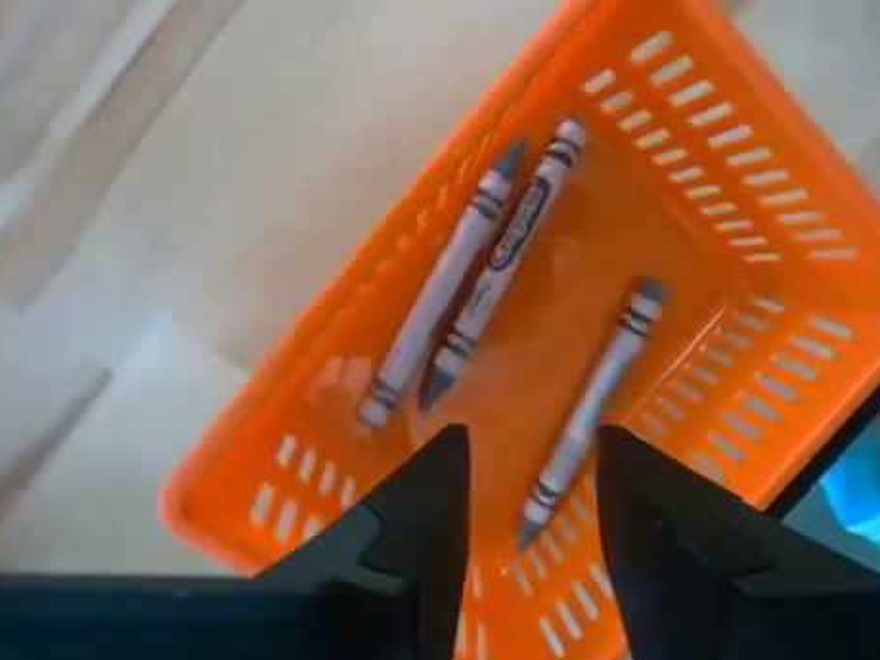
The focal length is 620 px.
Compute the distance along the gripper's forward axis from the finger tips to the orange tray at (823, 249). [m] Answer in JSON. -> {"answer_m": 0.058}
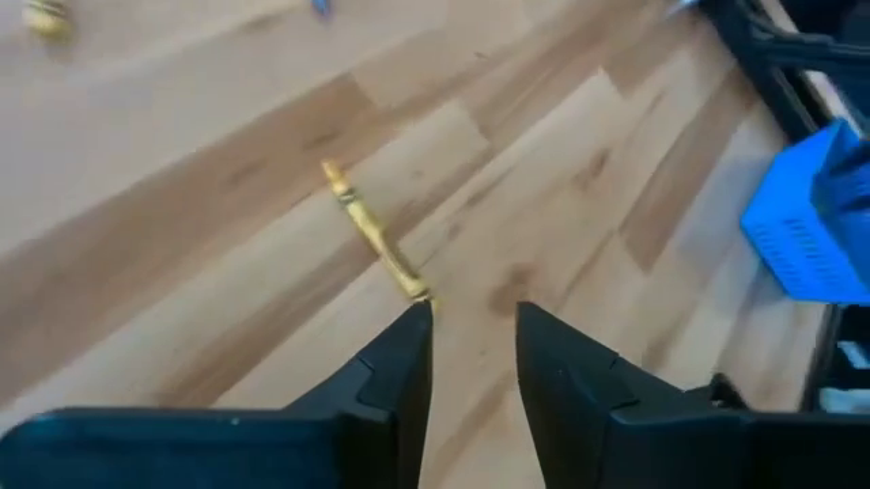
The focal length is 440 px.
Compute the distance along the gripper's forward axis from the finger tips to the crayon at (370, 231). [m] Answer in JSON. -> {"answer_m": 0.109}
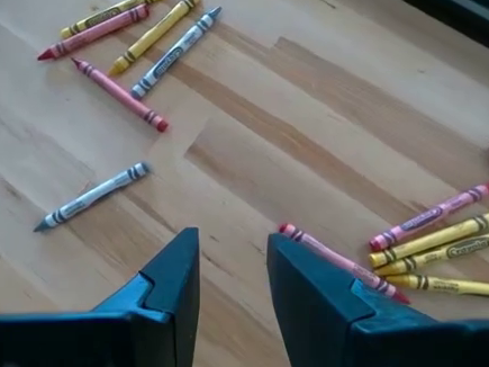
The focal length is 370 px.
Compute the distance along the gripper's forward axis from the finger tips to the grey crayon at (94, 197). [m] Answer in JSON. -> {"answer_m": 0.138}
